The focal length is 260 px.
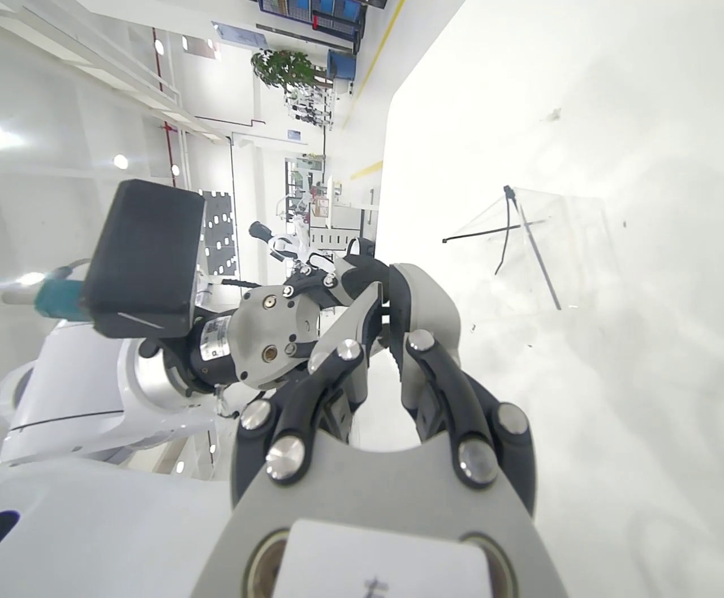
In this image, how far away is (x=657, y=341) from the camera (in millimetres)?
135

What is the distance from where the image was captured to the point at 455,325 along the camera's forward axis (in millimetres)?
98

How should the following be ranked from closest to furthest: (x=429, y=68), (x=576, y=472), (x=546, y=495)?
1. (x=576, y=472)
2. (x=546, y=495)
3. (x=429, y=68)

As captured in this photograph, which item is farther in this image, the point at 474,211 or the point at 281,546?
the point at 474,211

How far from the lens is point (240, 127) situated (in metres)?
5.583

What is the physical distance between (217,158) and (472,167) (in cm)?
723.9

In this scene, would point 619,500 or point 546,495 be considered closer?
point 619,500

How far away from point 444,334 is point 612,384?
5.37 inches

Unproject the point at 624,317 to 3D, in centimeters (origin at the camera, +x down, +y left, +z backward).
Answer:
(2.2, -14.2, -14.9)

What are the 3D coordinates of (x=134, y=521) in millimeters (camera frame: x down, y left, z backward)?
(283, 293, -293)

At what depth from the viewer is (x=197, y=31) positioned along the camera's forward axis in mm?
3693

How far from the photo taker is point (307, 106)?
5.278 metres

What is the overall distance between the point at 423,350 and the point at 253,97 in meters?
7.053

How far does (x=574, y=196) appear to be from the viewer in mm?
181

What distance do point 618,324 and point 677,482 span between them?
0.260 ft

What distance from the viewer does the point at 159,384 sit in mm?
171

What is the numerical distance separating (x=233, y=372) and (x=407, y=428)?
1.063ft

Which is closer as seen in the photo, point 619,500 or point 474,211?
point 619,500

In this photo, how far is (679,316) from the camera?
0.127 m

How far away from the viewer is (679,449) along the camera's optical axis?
125mm

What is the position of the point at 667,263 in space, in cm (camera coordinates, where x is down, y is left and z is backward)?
(-0.9, -14.9, -13.2)

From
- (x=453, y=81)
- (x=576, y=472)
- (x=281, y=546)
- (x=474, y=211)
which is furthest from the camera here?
(x=453, y=81)

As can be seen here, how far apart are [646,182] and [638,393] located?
0.390 ft
